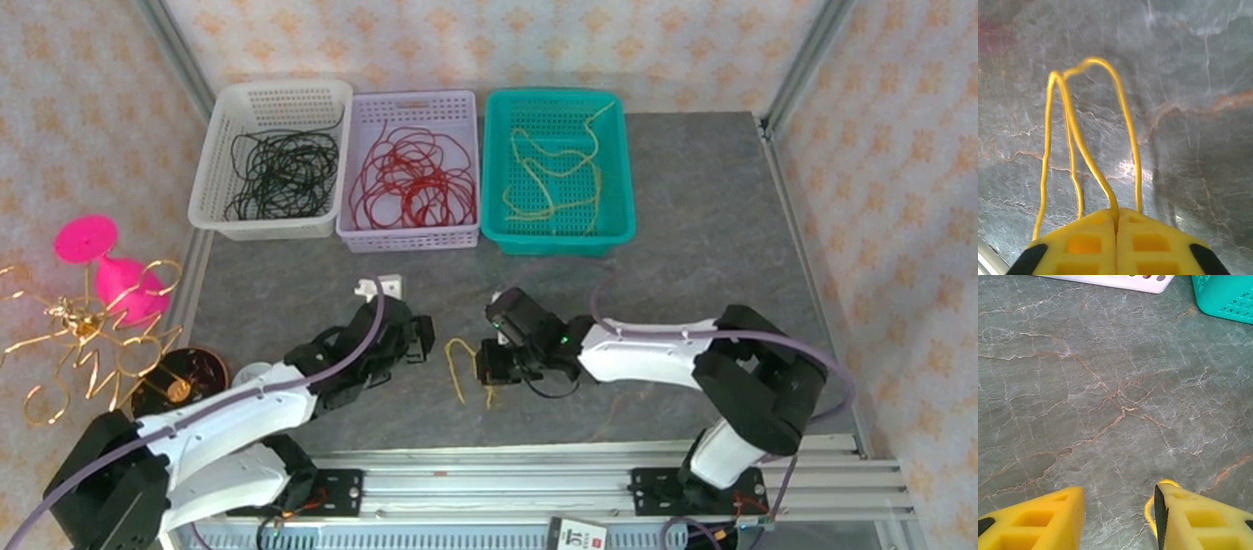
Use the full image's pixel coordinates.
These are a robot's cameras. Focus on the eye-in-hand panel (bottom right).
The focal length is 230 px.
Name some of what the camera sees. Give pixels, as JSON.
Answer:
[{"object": "yellow cable", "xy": [1149, 515]}]

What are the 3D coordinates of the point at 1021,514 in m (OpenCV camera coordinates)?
(-0.030, 0.032, 0.071)

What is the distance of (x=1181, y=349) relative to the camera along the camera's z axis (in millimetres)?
229

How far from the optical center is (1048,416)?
0.168m

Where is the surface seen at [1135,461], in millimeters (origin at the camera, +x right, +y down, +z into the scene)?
(16, 39, 179)

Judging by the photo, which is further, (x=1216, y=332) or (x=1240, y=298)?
(x=1216, y=332)

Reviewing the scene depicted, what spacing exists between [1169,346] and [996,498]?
0.196 meters

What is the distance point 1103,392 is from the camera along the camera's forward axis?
0.618 feet

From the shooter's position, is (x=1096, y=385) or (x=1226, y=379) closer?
(x=1096, y=385)

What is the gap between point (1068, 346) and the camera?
0.190 metres

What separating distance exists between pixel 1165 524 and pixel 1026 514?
4.5cm

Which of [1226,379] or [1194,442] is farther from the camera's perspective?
[1226,379]

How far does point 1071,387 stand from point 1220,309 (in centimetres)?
18.2

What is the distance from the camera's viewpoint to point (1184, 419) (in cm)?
20.6

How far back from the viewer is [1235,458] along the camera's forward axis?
0.211 meters

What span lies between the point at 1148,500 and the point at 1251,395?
6.48 inches

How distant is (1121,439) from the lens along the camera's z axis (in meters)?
0.181

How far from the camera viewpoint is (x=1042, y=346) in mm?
183
